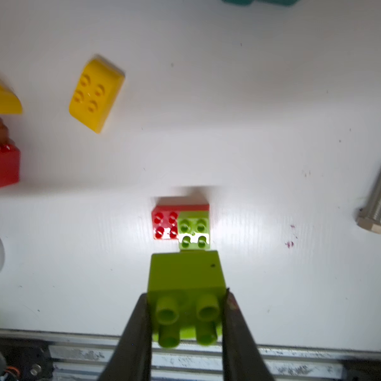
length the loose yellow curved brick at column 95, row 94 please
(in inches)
Estimated 2.6 inches.
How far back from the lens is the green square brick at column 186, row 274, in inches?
Approximately 3.5 inches.
